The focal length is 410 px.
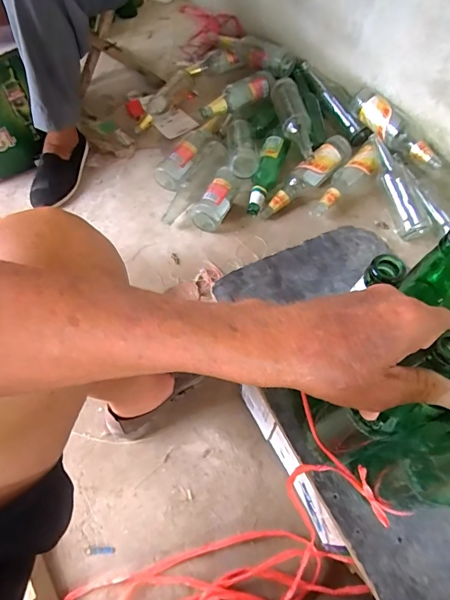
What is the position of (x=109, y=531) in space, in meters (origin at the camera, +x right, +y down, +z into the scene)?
(-0.184, 0.370, 0.649)

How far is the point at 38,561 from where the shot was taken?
2.028 feet

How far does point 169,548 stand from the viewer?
0.636m

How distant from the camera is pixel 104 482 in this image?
0.691m

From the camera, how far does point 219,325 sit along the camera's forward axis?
0.230 m

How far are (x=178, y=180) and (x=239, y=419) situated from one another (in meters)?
0.621

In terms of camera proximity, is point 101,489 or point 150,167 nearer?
point 101,489

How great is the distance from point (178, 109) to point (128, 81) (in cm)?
24.9

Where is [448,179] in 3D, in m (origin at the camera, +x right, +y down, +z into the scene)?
(0.563, -0.303, 1.023)

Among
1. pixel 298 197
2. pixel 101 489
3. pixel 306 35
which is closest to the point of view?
pixel 101 489

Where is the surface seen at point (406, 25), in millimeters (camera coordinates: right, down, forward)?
(391, -591, 875)

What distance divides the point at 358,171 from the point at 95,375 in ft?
3.182

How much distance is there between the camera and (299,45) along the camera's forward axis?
121.3cm

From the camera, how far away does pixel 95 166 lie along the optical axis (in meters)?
1.111

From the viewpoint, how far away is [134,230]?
99.1 cm

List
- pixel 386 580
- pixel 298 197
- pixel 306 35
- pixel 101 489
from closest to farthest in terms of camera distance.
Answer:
1. pixel 386 580
2. pixel 101 489
3. pixel 298 197
4. pixel 306 35

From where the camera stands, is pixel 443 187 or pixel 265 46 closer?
pixel 443 187

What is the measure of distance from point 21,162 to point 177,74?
0.533 m

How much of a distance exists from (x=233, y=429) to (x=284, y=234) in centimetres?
49.8

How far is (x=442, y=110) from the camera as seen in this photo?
0.910m

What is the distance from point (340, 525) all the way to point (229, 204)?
72.0 cm

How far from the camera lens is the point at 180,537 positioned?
64.1cm

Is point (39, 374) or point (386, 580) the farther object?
point (386, 580)
